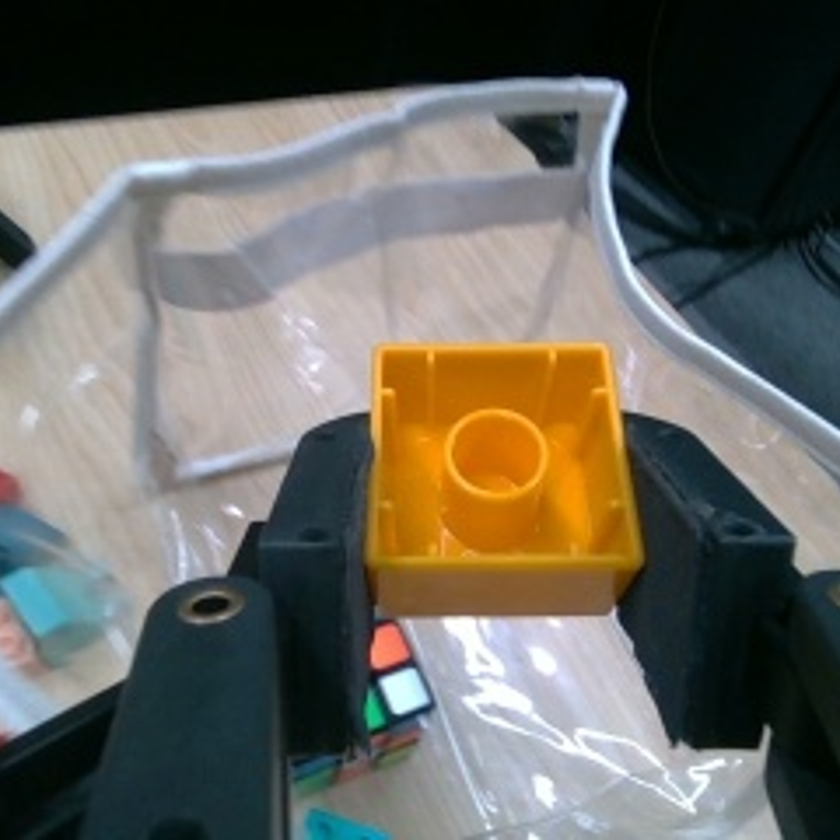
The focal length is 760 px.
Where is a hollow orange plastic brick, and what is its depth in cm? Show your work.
Pixel: (505, 533)
Edges: (502, 344), (502, 614)
Apparent size = 614 - 344 = 270 px
True size ~ 3.4 cm
Distance from the camera = focal length * true size / apparent size = 760 * 3.4 / 270 = 9.6 cm
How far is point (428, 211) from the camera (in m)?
0.299
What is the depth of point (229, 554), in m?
0.358
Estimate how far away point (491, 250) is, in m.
0.541
